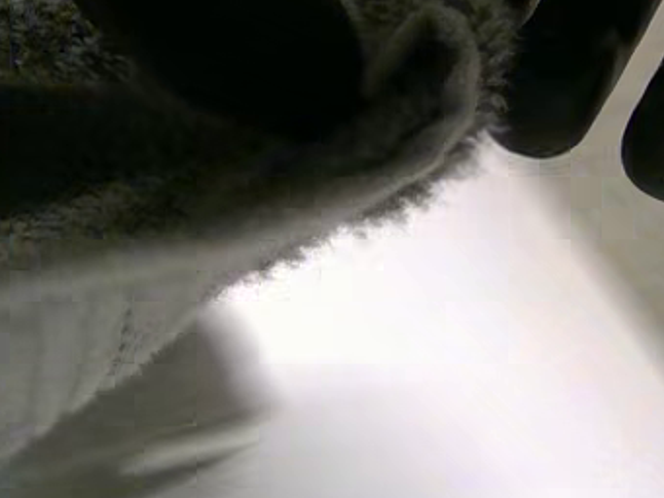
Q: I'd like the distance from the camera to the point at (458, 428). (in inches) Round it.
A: Approximately 15in.
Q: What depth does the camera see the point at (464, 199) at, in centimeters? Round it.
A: Roughly 59cm.
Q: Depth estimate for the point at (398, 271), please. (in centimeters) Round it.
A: Around 45cm.
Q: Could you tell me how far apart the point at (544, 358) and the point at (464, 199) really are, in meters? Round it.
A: 0.15m or so.
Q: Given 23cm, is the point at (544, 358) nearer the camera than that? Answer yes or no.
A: No.
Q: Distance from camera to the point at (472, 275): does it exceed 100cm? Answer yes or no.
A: No.
